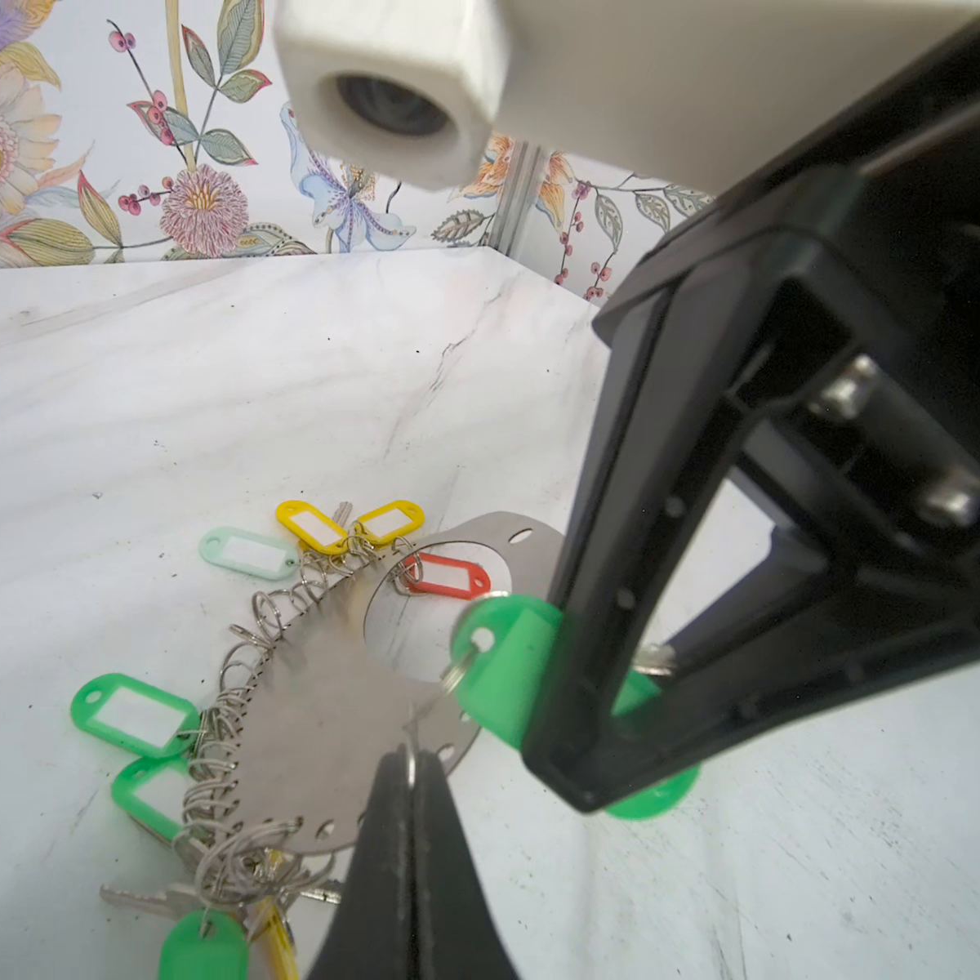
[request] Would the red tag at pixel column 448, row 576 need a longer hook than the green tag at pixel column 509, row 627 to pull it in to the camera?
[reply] yes
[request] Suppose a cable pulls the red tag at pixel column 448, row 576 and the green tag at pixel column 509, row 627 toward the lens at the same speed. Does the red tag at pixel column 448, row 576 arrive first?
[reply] no
